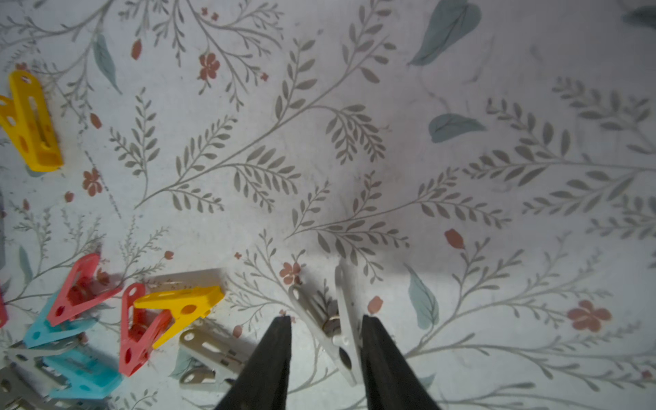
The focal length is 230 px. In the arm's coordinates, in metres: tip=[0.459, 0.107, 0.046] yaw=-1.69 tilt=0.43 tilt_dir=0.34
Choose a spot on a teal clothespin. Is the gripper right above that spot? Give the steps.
Teal clothespin: pixel (55, 332)
Where the gripper would land: (335, 304)
Offset right in the picture ~ -0.193 m
Offset up in the picture ~ -0.038 m
Picture right, in the arm's axes = (cos(yaw), sin(yaw)) = (cos(-1.69), sin(-1.69)) = (-0.119, -0.993)
Picture up, in the arm's axes = (-sin(yaw), cos(yaw)) = (0.993, -0.119)
Move = offset right * picture right + offset up * picture up = -0.193 * (-0.119, -0.993) + (-0.038) * (0.993, -0.119) = (-0.015, 0.196) m
New position = tip + move = (0.459, 0.107) + (-0.015, 0.196) = (0.444, 0.303) m
Length of the move = sqrt((-0.015)**2 + 0.196**2) = 0.197 m
Lined up (within 0.02 m)? 0.197 >= 0.02, so no
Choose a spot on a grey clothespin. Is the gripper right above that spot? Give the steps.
Grey clothespin: pixel (224, 360)
Where the gripper would land: (335, 304)
Offset right in the picture ~ -0.066 m
Offset up in the picture ~ -0.040 m
Picture right, in the arm's axes = (cos(yaw), sin(yaw)) = (cos(-1.69), sin(-1.69)) = (-0.119, -0.993)
Picture up, in the arm's axes = (-sin(yaw), cos(yaw)) = (0.993, -0.119)
Move = offset right * picture right + offset up * picture up = -0.066 * (-0.119, -0.993) + (-0.040) * (0.993, -0.119) = (-0.032, 0.070) m
New position = tip + move = (0.459, 0.107) + (-0.032, 0.070) = (0.427, 0.177) m
Length of the move = sqrt((-0.032)**2 + 0.070**2) = 0.077 m
Lined up (within 0.02 m)? 0.077 >= 0.02, so no
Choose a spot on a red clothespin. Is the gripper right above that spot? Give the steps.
Red clothespin: pixel (76, 299)
Where the gripper would land: (335, 304)
Offset right in the picture ~ -0.175 m
Offset up in the picture ~ -0.016 m, after correcting for the viewing angle (in raw pixels, the point is above the landing spot)
Picture right, in the arm's axes = (cos(yaw), sin(yaw)) = (cos(-1.69), sin(-1.69)) = (-0.119, -0.993)
Picture up, in the arm's axes = (-sin(yaw), cos(yaw)) = (0.993, -0.119)
Move = offset right * picture right + offset up * picture up = -0.175 * (-0.119, -0.993) + (-0.016) * (0.993, -0.119) = (0.005, 0.176) m
New position = tip + move = (0.459, 0.107) + (0.005, 0.176) = (0.464, 0.283) m
Length of the move = sqrt(0.005**2 + 0.176**2) = 0.176 m
Lined up (within 0.02 m)? 0.176 >= 0.02, so no
